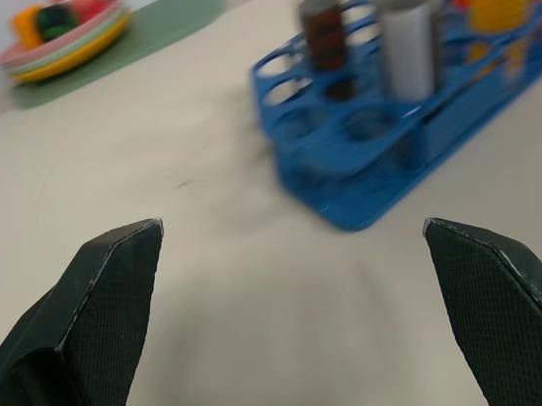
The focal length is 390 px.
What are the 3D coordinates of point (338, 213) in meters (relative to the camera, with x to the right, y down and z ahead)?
(0.033, 0.005, 0.192)

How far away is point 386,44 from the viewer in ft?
0.593

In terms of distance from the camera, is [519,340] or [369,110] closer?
[519,340]

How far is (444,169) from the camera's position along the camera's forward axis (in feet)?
0.638

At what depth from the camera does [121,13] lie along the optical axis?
0.499 meters

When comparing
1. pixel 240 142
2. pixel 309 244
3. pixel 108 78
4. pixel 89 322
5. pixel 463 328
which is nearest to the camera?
pixel 89 322

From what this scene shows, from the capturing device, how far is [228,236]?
0.207 m

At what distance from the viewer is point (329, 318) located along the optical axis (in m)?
0.156

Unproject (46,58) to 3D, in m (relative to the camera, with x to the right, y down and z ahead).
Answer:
(-0.268, -0.173, 0.455)

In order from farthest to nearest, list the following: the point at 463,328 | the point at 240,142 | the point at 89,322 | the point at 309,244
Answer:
the point at 240,142 → the point at 309,244 → the point at 463,328 → the point at 89,322

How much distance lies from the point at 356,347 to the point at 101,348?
0.103 m

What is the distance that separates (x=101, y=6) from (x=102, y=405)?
579 mm

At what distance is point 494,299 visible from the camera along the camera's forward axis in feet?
0.245

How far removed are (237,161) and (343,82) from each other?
8.0cm

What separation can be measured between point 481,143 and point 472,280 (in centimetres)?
14.1

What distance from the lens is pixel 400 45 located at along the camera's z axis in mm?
176

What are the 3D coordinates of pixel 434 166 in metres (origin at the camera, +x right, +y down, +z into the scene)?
(0.082, -0.019, 0.199)

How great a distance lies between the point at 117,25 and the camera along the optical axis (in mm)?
492

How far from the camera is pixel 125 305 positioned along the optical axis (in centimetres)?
7.6

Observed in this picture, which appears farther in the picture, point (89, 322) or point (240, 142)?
point (240, 142)

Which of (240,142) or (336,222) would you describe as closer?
(336,222)

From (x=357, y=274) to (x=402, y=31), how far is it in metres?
0.108

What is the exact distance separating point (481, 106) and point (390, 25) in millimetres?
73
